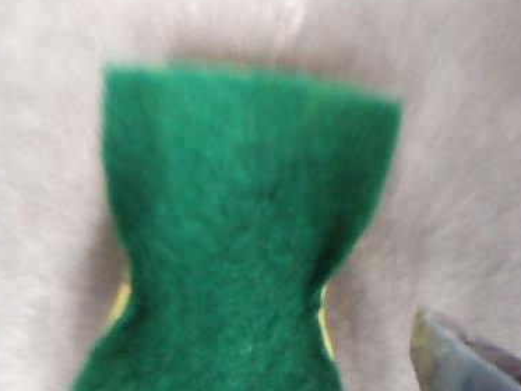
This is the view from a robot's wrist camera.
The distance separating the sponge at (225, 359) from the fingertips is 1.0 cm.
